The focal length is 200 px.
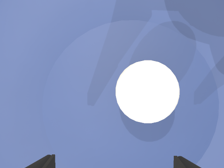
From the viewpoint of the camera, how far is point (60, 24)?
158 mm

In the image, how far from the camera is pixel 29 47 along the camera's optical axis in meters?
0.158

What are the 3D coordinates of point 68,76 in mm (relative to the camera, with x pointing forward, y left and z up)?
(166, 37, 6)

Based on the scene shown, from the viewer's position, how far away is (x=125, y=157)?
17.2cm

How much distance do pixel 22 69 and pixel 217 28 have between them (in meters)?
0.157

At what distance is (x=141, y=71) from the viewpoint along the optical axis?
12.8cm

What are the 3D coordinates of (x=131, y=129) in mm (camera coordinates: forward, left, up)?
(170, -17, -39)

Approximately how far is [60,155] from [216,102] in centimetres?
14.1

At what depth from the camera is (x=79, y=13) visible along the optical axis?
158mm

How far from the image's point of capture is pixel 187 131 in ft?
0.560

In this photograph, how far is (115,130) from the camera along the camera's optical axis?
0.170 m

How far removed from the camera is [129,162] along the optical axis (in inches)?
6.79

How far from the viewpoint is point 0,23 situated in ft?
0.489

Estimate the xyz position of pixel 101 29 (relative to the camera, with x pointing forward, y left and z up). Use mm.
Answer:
(164, 9, 44)

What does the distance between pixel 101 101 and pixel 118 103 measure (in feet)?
0.104

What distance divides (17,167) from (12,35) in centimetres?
10.7
